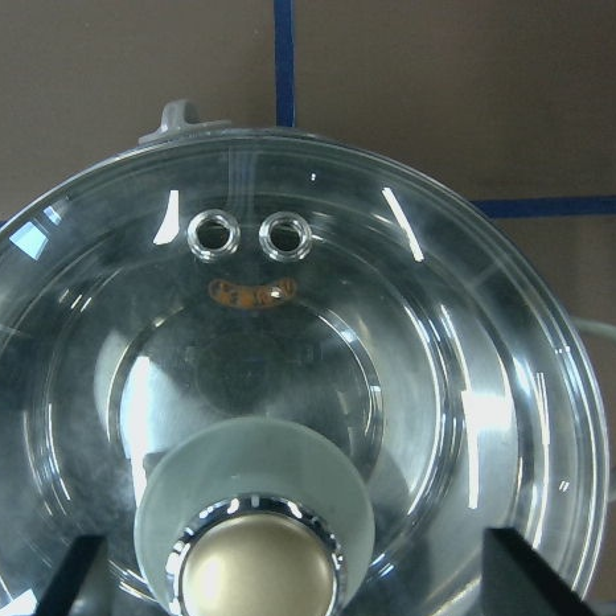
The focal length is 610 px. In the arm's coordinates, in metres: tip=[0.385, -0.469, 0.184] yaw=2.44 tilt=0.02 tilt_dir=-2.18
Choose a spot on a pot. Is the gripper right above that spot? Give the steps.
Pot: pixel (255, 357)
Spot straight below the gripper: (291, 542)
Error right in the image ≈ -0.008 m
Error up in the image ≈ 0.034 m
Image right, in the arm's axes = (cos(yaw), sin(yaw)) = (cos(2.44), sin(2.44)) = (-0.764, 0.645)
Image up, in the arm's axes = (-sin(yaw), cos(yaw)) = (-0.645, -0.764)
Move = error right · image right + error up · image up = -0.008 · (-0.764, 0.645) + 0.034 · (-0.645, -0.764) = (-0.016, -0.031) m
Target = tip + move = (0.385, -0.469) + (-0.016, -0.031) = (0.369, -0.500) m
Length of the move = √((-0.016)² + (-0.031)²) = 0.035 m
Lined up (within 0.02 m)? 0.035 ≥ 0.02, so no
